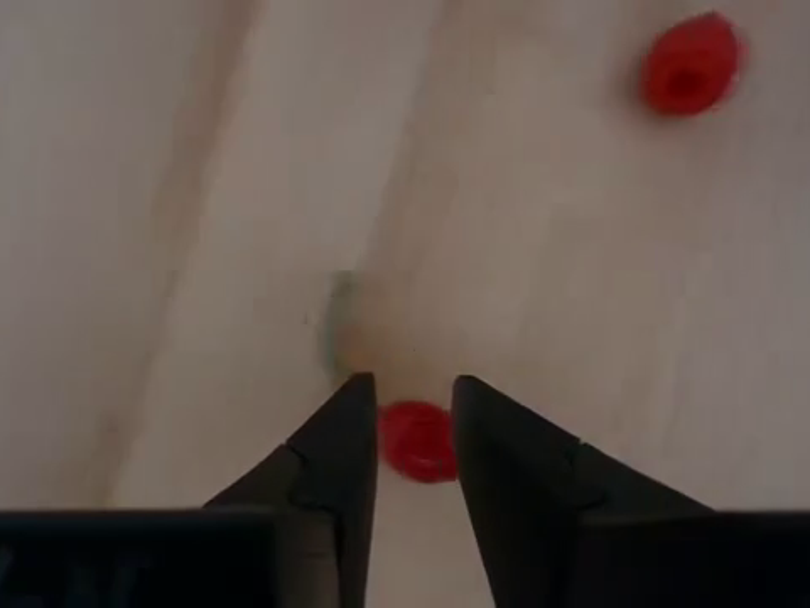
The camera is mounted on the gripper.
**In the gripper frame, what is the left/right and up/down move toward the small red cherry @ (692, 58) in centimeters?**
To aim the arm at the small red cherry @ (692, 58), jog it 7.4 centimetres to the right and 6.9 centimetres up.

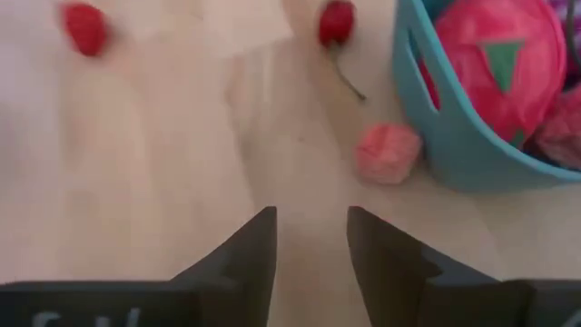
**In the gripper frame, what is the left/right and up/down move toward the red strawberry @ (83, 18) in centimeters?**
To aim the arm at the red strawberry @ (83, 18), jog it 12.8 centimetres to the left and 7.6 centimetres up.

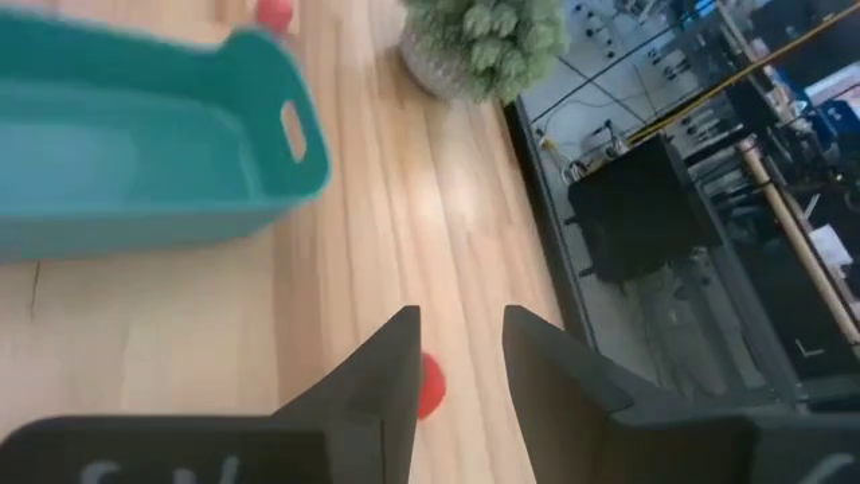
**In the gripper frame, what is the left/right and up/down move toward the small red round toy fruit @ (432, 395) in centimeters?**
To aim the arm at the small red round toy fruit @ (432, 395), jog it 0.8 centimetres to the left and 10.6 centimetres down.

